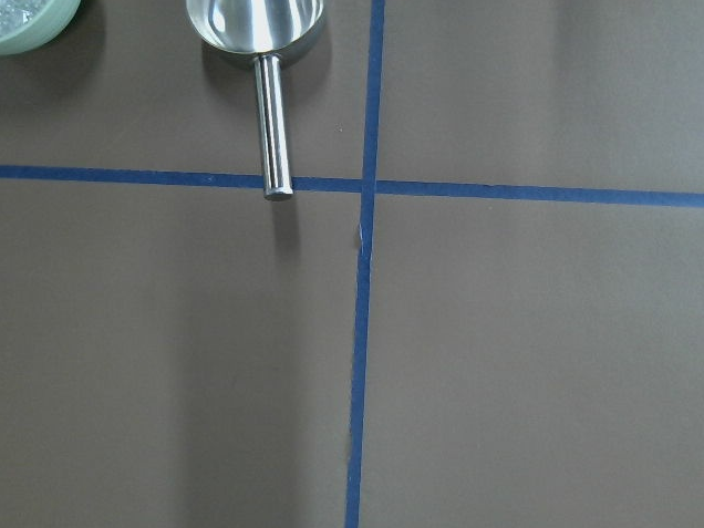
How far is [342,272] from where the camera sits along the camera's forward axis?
1.242 feet

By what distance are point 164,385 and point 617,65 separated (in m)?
0.410

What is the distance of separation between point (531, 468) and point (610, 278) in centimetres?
15.0

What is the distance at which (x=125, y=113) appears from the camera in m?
0.385

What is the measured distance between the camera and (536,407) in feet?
1.223

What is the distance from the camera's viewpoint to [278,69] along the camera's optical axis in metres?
0.340

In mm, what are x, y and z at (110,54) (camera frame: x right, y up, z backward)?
(-183, 158, -386)

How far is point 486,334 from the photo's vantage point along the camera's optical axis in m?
0.375

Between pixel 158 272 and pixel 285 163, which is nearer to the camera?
pixel 285 163

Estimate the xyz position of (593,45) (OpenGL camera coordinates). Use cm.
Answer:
(17.8, 16.1, -37.6)

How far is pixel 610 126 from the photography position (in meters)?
0.375

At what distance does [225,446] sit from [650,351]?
1.046 ft

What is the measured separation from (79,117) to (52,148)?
31mm

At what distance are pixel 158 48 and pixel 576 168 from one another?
12.74 inches

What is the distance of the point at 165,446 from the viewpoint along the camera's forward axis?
380 mm

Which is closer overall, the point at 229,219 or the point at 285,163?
the point at 285,163

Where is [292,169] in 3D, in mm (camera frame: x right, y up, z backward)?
(-44, 70, -381)

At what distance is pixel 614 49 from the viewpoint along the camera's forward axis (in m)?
0.375

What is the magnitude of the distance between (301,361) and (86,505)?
0.193m

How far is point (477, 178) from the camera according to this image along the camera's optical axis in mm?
377

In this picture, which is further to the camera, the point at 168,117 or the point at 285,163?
the point at 168,117
